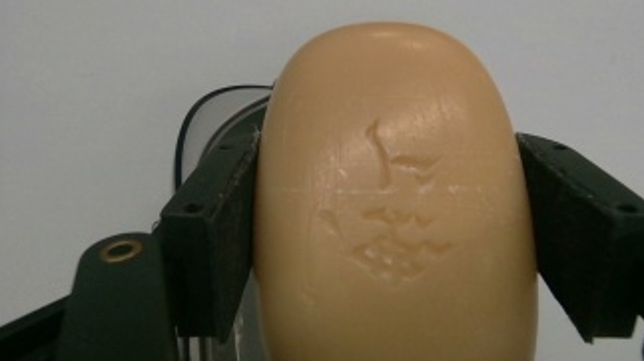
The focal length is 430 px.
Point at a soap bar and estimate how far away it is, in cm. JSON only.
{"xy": [395, 248], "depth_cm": 7.2}
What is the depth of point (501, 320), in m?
0.071
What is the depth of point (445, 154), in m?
0.077
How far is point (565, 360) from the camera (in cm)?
16.0
